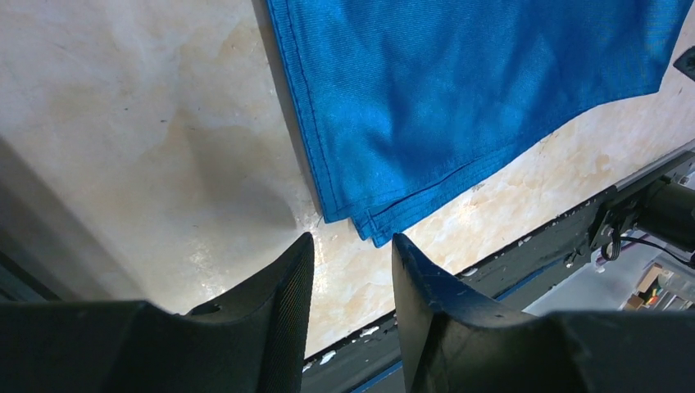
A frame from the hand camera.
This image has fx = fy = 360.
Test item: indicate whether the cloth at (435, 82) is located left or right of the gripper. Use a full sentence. The cloth at (435, 82) lies to the gripper's right.
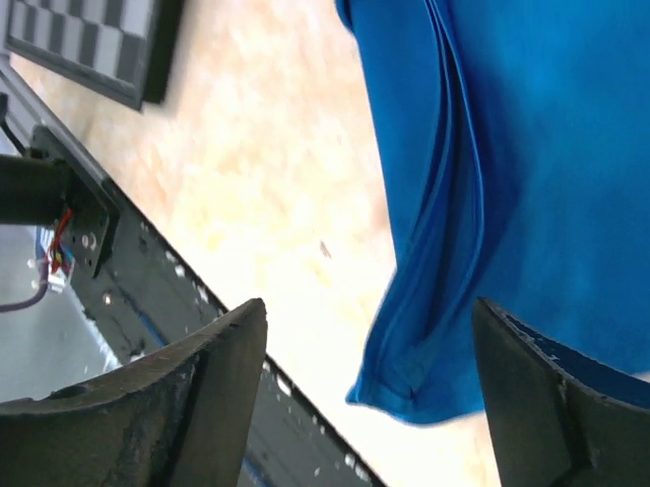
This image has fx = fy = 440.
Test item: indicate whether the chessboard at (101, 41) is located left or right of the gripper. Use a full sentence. The chessboard at (101, 41) lies to the gripper's left.
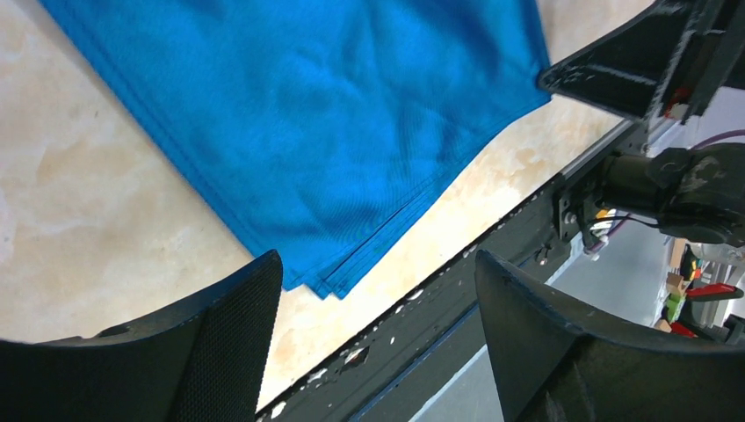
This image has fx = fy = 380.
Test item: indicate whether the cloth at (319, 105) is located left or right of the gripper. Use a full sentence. The cloth at (319, 105) lies to the gripper's left.
